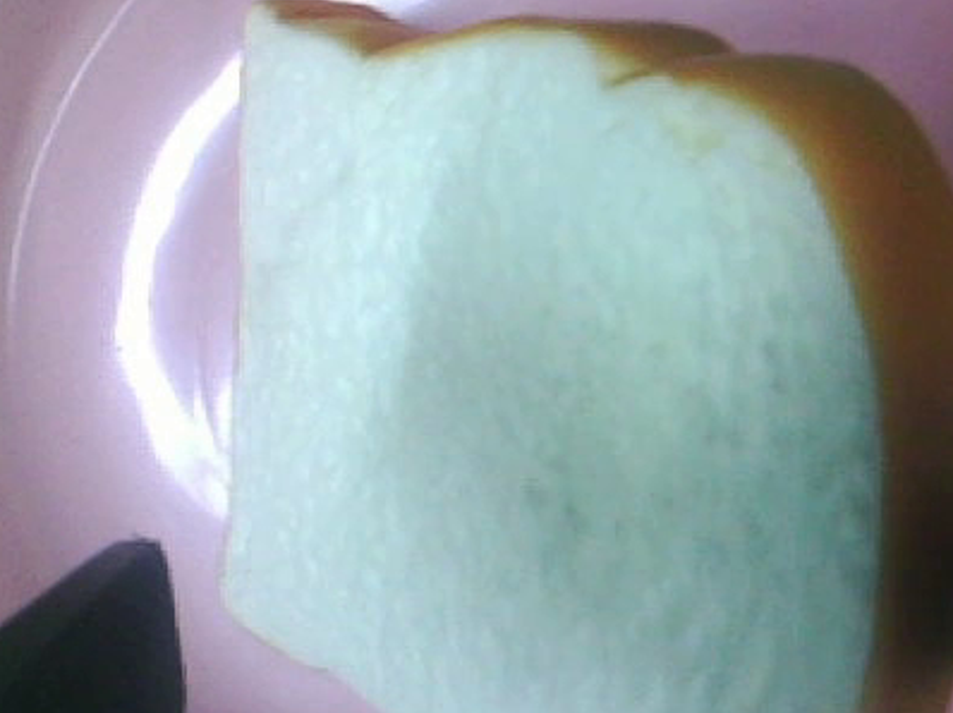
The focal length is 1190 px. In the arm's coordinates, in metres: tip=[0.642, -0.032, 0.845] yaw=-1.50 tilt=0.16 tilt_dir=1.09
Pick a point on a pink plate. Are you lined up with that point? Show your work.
Pink plate: at (56, 293)
Going straight down, the gripper lands at: (623, 310)
Offset right in the image ~ -0.100 m
Offset up in the image ~ 0.003 m
Image right, in the arm's axes = (cos(yaw), sin(yaw)) = (cos(-1.50), sin(-1.50)) = (0.071, -0.997)
Image up, in the arm's axes = (-sin(yaw), cos(yaw)) = (0.997, 0.071)
Move = offset right * image right + offset up * image up = -0.100 * (0.071, -0.997) + 0.003 * (0.997, 0.071) = (-0.004, 0.100) m
New position = tip + move = (0.642, -0.032) + (-0.004, 0.100) = (0.638, 0.068) m
Length of the move = sqrt((-0.004)**2 + 0.100**2) = 0.100 m
Lined up (within 0.02 m)? 0.100 >= 0.02, so no
